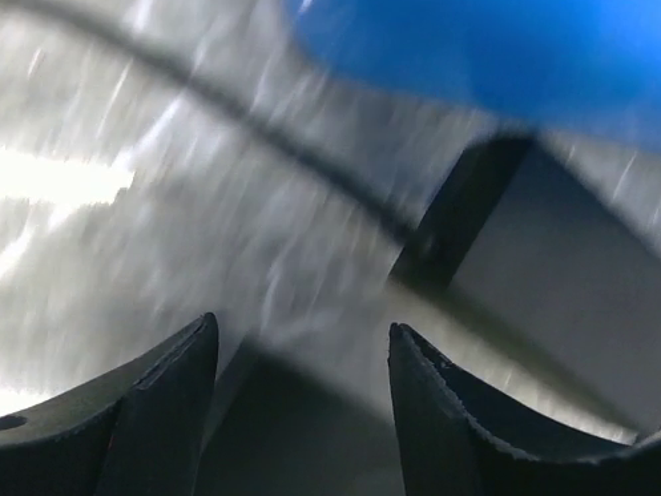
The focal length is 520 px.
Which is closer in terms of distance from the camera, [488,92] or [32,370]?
[32,370]

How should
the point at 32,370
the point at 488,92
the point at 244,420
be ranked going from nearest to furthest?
the point at 32,370, the point at 244,420, the point at 488,92

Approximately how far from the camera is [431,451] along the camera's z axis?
9.3 cm

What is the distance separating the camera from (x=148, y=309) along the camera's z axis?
6.09 inches

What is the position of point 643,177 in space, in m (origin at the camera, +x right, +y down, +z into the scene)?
(0.131, -0.029, 0.219)

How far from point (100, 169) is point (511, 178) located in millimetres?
120

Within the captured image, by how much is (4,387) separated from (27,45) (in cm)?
9.5

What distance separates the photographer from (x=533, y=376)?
0.20 m

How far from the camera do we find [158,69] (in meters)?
0.15

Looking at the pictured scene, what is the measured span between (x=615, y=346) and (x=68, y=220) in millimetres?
175

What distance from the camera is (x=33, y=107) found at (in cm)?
14.2

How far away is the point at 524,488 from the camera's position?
5.1cm

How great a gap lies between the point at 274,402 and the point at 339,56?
4.48 inches

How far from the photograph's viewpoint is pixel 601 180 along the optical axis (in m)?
0.21

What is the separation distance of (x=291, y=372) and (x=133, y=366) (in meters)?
0.07

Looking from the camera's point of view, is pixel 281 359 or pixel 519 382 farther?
pixel 519 382

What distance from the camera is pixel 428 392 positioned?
3.78 inches

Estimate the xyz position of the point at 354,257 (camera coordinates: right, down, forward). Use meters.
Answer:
(0.008, 0.003, 0.177)

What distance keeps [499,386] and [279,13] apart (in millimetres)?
154

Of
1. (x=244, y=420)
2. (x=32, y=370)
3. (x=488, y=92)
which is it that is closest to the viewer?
(x=32, y=370)

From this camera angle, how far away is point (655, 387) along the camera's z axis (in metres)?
0.18

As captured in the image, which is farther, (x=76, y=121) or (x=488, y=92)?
(x=488, y=92)

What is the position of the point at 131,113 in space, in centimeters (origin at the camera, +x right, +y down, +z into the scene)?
(-5.8, -3.9, 15.1)
